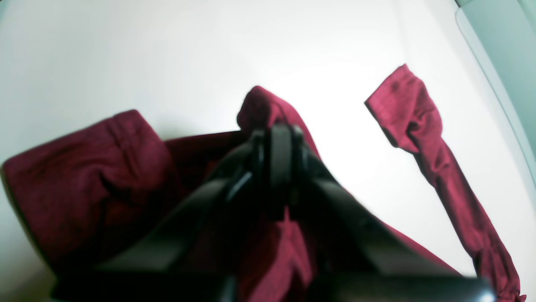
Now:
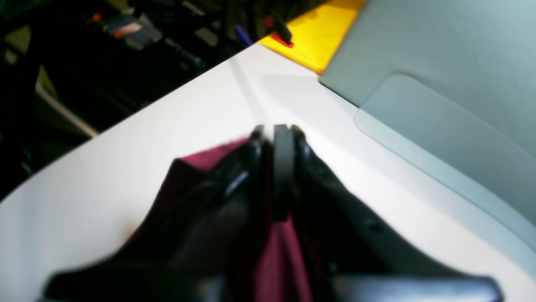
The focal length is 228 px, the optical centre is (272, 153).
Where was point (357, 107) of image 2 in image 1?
[457, 3]
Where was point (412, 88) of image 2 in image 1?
out of view
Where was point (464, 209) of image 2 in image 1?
[510, 125]
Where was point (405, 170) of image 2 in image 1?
[481, 76]
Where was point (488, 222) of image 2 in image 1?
[522, 142]
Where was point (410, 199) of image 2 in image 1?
[480, 100]
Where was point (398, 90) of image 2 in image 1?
out of view
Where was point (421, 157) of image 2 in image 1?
[493, 72]
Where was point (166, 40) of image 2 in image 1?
out of view
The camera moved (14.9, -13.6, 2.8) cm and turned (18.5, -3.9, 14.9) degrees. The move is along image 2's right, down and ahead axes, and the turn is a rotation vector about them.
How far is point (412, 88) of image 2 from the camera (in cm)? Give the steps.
Match in image 1: out of view, so can't triangulate
Depth by eye ≈ 40.1 cm
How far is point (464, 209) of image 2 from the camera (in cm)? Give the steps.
Match in image 1: (510, 125)
Lens distortion: too large to triangulate
Depth by eye ≈ 38.9 cm
